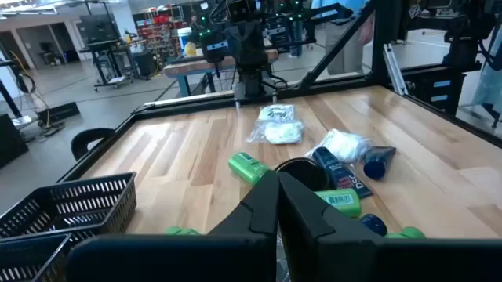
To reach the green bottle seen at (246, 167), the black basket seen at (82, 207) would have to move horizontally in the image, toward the right.
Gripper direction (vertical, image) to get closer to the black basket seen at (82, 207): down.
